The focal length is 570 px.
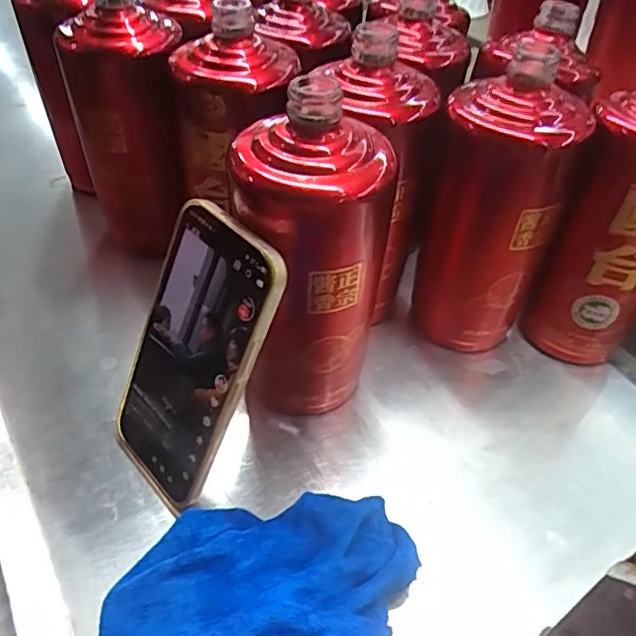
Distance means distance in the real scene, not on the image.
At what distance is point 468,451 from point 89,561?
228 millimetres

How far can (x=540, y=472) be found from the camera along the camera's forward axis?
34.8 cm

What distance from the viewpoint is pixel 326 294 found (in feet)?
0.962

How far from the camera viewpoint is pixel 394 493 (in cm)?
33.4

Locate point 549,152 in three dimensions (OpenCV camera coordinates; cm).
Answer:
(12.7, -9.1, 31.1)

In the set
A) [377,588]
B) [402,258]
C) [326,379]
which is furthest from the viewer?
[402,258]

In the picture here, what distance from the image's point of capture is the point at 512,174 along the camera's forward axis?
326mm

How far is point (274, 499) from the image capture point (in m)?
0.332

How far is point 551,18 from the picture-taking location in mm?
368

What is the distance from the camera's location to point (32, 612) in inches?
11.03

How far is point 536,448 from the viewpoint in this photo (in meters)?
0.361

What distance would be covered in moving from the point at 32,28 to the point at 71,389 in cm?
29.6

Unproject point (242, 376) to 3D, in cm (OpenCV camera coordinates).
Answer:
(-3.7, 2.9, 28.2)

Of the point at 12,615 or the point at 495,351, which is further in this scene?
the point at 495,351

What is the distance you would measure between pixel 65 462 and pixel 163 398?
0.263ft

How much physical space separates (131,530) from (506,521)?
21.2cm

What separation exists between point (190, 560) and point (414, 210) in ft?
0.812

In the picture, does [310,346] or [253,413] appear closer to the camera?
[310,346]

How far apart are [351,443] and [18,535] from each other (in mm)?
194

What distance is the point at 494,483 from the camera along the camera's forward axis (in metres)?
0.342

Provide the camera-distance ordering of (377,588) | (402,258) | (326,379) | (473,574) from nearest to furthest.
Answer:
(377,588)
(473,574)
(326,379)
(402,258)

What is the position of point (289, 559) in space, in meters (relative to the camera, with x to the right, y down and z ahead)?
(-0.014, 0.117, 0.275)

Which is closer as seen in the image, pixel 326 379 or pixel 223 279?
pixel 223 279
